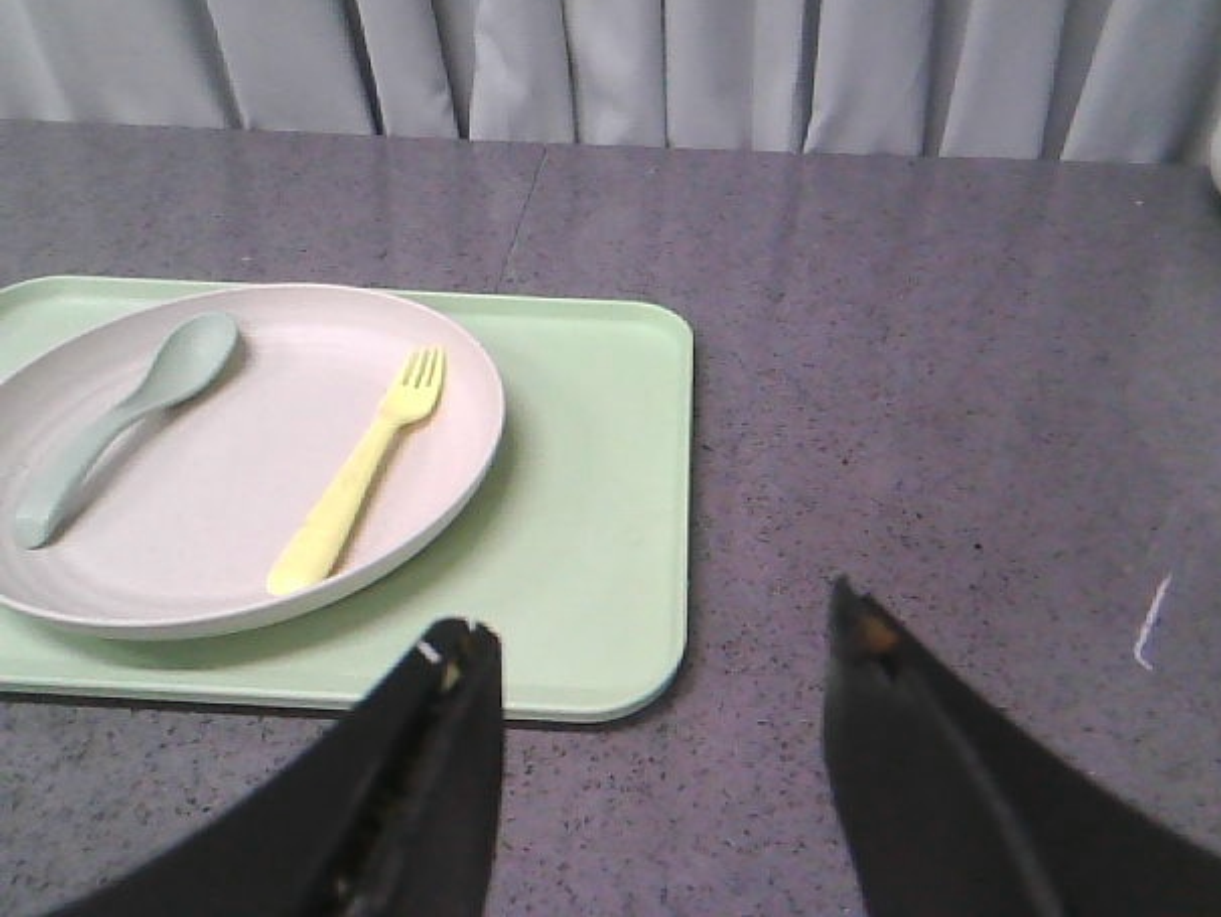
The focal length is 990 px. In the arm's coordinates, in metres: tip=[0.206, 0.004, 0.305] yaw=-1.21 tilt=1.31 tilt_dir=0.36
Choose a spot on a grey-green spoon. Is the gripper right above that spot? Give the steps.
Grey-green spoon: pixel (198, 347)
Where the gripper would land: below the image
Error right in the image ~ -0.221 m
Error up in the image ~ 0.334 m
Image right, in the arm's axes = (cos(yaw), sin(yaw)) = (cos(-1.21), sin(-1.21)) = (0.353, -0.936)
Image up, in the arm's axes = (-sin(yaw), cos(yaw)) = (0.936, 0.353)
Move = error right * image right + error up * image up = -0.221 * (0.353, -0.936) + 0.334 * (0.936, 0.353) = (0.235, 0.325) m
Goal = tip + move = (0.206, 0.004) + (0.235, 0.325) = (0.441, 0.329) m
Distance to move = sqrt(0.235**2 + 0.325**2) = 0.401 m
Lined up (within 0.02 m)? 0.401 >= 0.02, so no
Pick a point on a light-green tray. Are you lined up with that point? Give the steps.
Light-green tray: pixel (567, 553)
Where the gripper would land: below the image
Error right in the image ~ -0.038 m
Error up in the image ~ 0.215 m
Image right, in the arm's axes = (cos(yaw), sin(yaw)) = (cos(-1.21), sin(-1.21)) = (0.353, -0.936)
Image up, in the arm's axes = (-sin(yaw), cos(yaw)) = (0.936, 0.353)
Move = error right * image right + error up * image up = -0.038 * (0.353, -0.936) + 0.215 * (0.936, 0.353) = (0.188, 0.111) m
Goal = tip + move = (0.206, 0.004) + (0.188, 0.111) = (0.394, 0.115) m
Distance to move = sqrt(0.188**2 + 0.111**2) = 0.218 m
Lined up (within 0.02 m)? 0.218 >= 0.02, so no
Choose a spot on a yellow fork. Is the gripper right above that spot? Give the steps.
Yellow fork: pixel (410, 402)
Where the gripper would land: below the image
Error right in the image ~ -0.117 m
Error up in the image ~ 0.309 m
Image right, in the arm's axes = (cos(yaw), sin(yaw)) = (cos(-1.21), sin(-1.21)) = (0.353, -0.936)
Image up, in the arm's axes = (-sin(yaw), cos(yaw)) = (0.936, 0.353)
Move = error right * image right + error up * image up = -0.117 * (0.353, -0.936) + 0.309 * (0.936, 0.353) = (0.248, 0.219) m
Goal = tip + move = (0.206, 0.004) + (0.248, 0.219) = (0.454, 0.223) m
Distance to move = sqrt(0.248**2 + 0.219**2) = 0.331 m
Lined up (within 0.02 m)? 0.331 >= 0.02, so no
